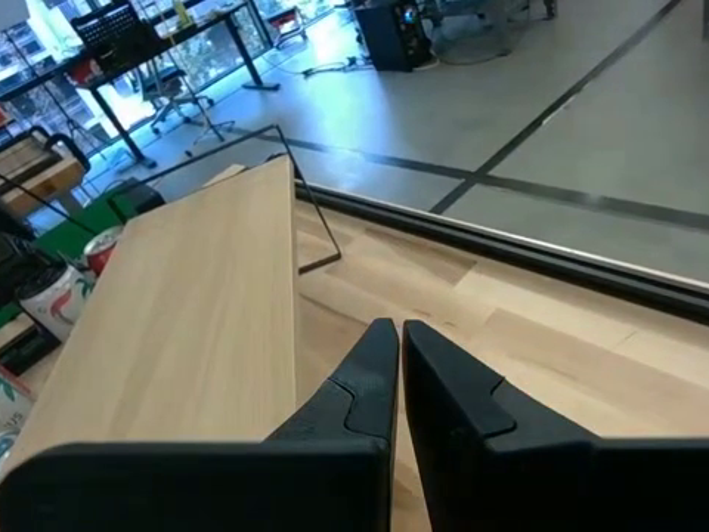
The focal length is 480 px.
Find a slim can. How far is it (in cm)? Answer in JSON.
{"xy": [55, 293], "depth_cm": 41.5}
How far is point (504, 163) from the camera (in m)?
2.015
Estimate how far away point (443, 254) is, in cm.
49.0
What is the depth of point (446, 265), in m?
0.478
